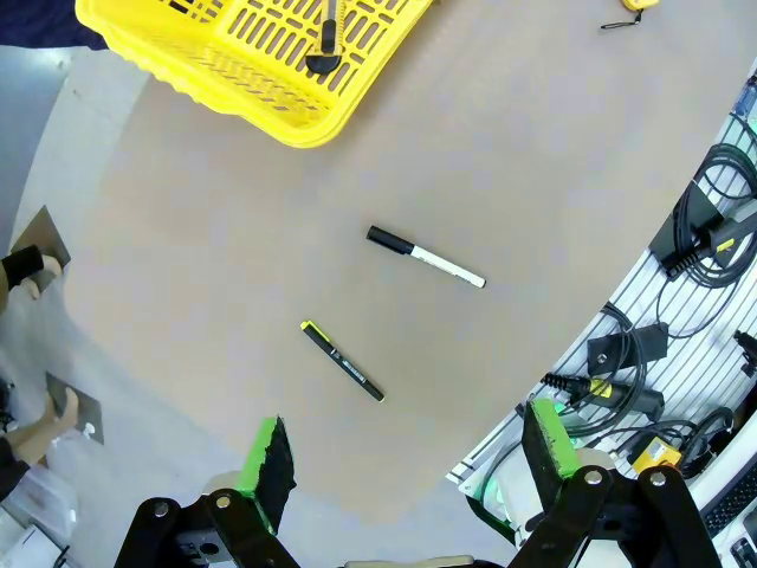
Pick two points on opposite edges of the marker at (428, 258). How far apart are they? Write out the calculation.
Physical size ≈ 13.5 cm
Edges: (369, 232), (483, 284)
Size in pixels = √((483 - 369)² + (284 - 232)²) = 125 px
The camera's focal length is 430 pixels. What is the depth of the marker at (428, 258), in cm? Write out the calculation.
Distance from the camera = focal length × physical size / size in pixels = 430 × 13.5 / 125 = 46.4 cm
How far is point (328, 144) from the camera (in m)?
0.428
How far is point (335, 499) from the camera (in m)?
0.576
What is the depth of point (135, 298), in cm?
50.0
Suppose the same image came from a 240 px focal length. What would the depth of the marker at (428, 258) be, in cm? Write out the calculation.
Distance from the camera = focal length × physical size / size in pixels = 240 × 13.5 / 125 = 25.9 cm
